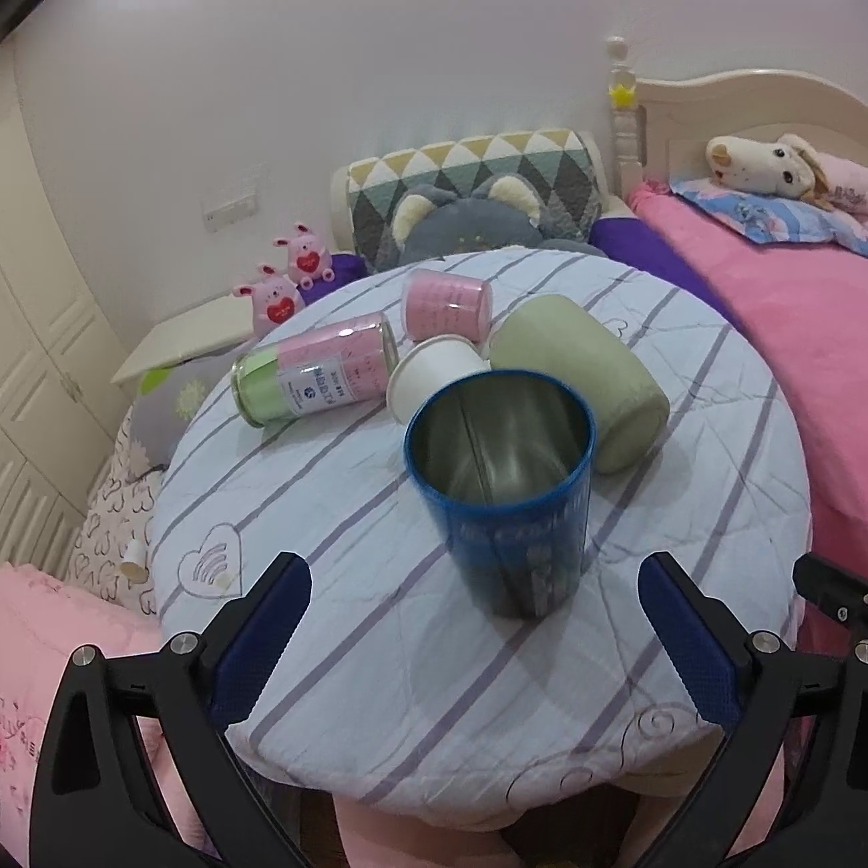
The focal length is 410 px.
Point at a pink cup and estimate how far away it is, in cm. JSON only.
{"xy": [441, 302], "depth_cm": 33.1}
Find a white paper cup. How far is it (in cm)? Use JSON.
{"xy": [441, 360], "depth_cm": 24.8}
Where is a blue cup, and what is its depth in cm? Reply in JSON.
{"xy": [519, 549], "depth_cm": 13.7}
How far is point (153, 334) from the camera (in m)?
1.340
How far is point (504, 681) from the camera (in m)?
0.174
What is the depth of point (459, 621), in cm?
19.9
